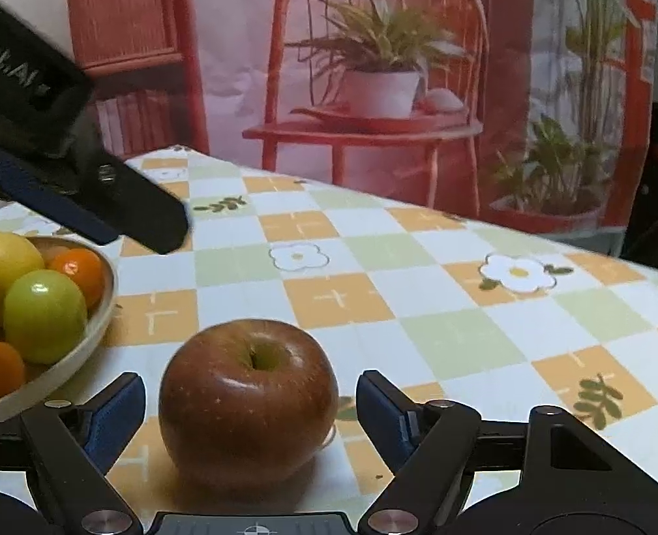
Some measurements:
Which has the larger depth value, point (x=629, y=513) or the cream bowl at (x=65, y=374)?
the cream bowl at (x=65, y=374)
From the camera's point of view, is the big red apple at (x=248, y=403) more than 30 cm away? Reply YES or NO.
NO
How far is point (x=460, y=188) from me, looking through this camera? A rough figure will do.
96 cm
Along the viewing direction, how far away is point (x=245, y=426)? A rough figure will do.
13 cm
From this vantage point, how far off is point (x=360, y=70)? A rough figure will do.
81 cm
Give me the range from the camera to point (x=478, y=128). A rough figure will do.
91 cm
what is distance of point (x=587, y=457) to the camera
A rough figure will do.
7 cm
